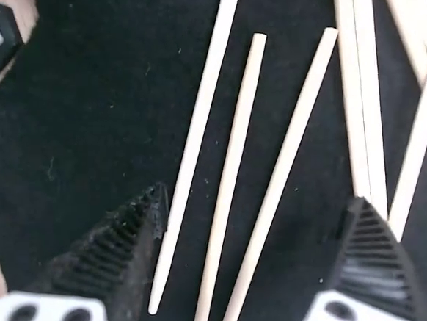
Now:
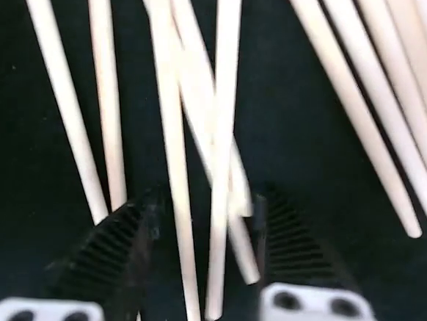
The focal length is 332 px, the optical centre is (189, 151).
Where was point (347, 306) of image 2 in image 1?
on the gripper
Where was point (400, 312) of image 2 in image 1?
out of view
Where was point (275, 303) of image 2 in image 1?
on the gripper
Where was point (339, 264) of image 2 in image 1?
on the gripper
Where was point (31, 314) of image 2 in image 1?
on the gripper
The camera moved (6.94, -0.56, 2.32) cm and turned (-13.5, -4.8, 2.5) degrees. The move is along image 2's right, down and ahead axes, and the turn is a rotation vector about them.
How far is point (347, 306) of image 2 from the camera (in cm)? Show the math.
Same point in image 1: it moves with the camera, so can't triangulate
Depth by eye ≈ 7.4 cm
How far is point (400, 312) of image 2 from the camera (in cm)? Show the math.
Same point in image 1: out of view, so can't triangulate
Depth by eye ≈ 14.7 cm
